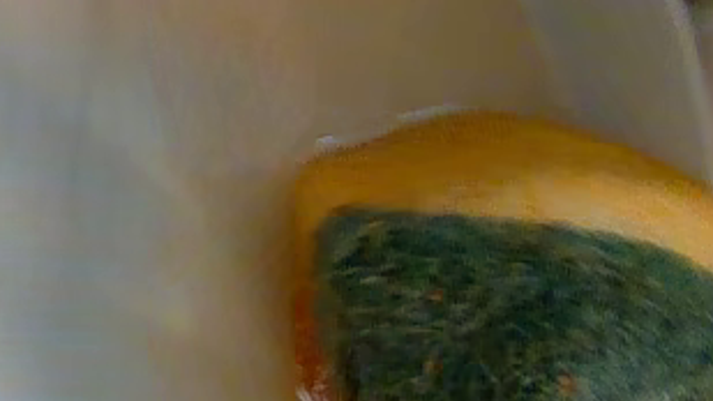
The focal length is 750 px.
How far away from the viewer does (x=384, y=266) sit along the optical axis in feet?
0.299

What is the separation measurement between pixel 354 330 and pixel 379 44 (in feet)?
0.128

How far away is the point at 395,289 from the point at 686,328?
0.121 ft

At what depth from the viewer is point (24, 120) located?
8.1cm

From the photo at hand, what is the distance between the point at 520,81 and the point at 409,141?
0.96 inches

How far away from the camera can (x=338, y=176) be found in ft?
0.328

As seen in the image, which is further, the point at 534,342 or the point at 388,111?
the point at 388,111

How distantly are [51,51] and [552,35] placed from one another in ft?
0.237

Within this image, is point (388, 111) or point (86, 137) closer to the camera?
point (86, 137)

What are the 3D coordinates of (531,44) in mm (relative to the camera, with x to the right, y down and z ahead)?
(28, -24, 117)

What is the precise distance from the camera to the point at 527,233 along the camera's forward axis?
90 millimetres

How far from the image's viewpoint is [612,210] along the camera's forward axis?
95 mm

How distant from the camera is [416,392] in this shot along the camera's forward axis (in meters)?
0.086

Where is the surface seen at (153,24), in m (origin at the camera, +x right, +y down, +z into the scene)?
(-0.021, -0.019, 0.086)

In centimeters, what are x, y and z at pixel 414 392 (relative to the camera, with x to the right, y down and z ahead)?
(0.7, 2.3, 8.6)

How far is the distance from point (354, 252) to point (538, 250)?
2.2 centimetres

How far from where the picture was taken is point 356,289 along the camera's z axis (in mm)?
91

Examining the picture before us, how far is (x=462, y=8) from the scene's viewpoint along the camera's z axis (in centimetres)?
11.0

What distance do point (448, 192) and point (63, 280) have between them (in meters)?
0.045

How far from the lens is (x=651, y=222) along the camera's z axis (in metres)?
0.096
